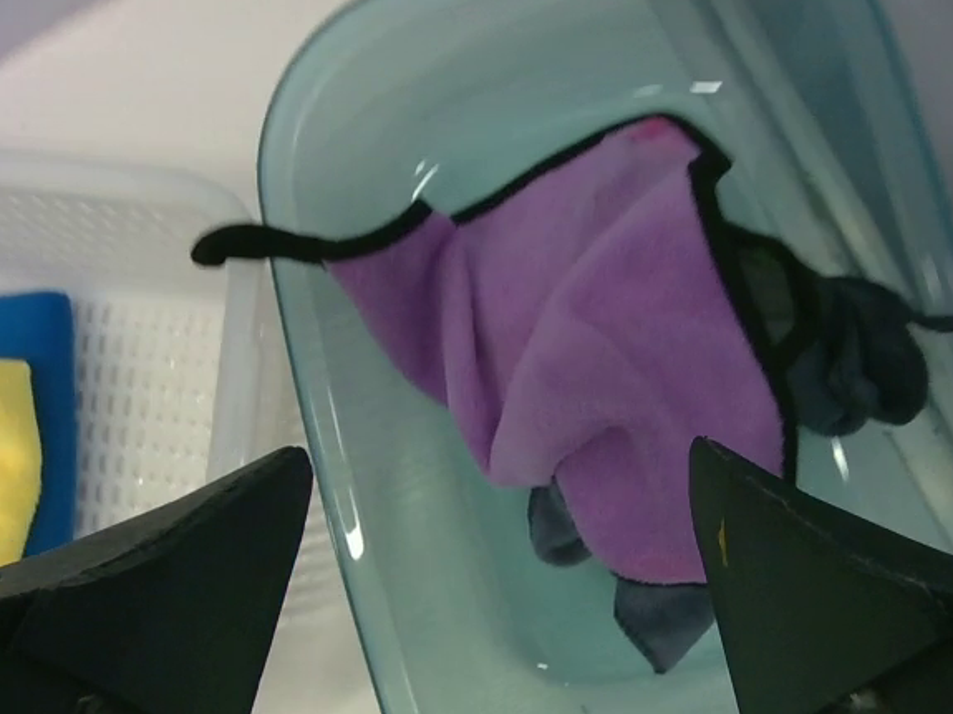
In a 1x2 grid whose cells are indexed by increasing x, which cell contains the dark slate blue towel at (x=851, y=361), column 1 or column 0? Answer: Column 1.
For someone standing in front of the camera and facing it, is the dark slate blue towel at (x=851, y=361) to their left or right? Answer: Left.
